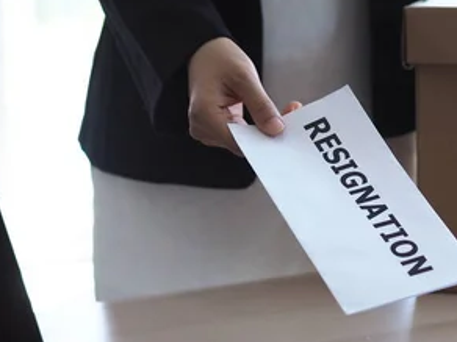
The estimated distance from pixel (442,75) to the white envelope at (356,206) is 0.9 feet.
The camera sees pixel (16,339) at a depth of 5.5 feet.
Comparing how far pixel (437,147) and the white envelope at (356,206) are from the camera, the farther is pixel (437,147).
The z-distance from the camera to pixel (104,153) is 7.0 feet.
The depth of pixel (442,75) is 6.2 feet.
